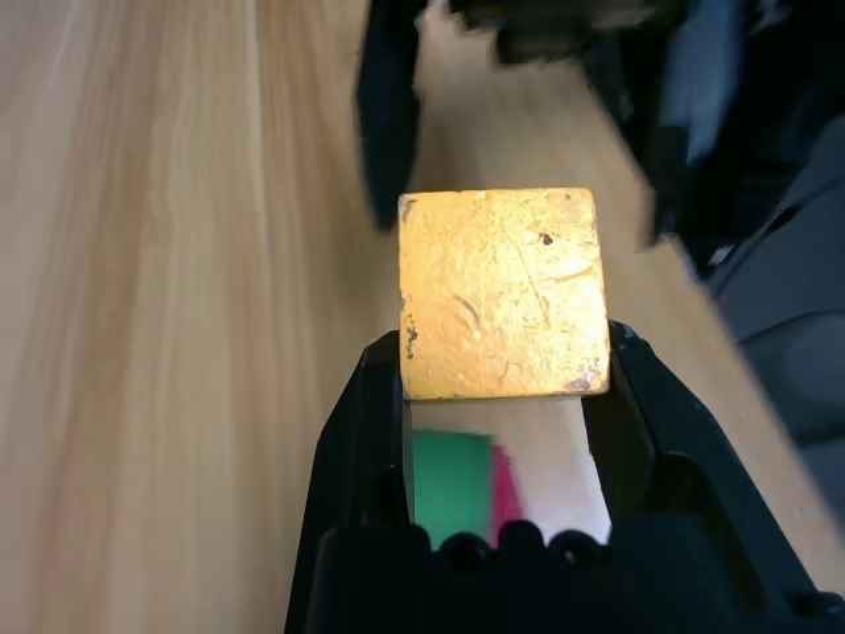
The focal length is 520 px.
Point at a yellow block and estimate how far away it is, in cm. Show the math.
Pixel: (503, 284)
Edges: (500, 190), (506, 396)
Size in pixels = √((506 - 500)² + (396 - 190)²) = 206 px
Real size ≈ 4.4 cm
Distance from the camera = focal length × real size / size in pixels = 520 × 4.4 / 206 = 11.1 cm
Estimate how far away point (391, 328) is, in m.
0.28
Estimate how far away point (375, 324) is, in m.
0.28
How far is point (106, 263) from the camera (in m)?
0.31
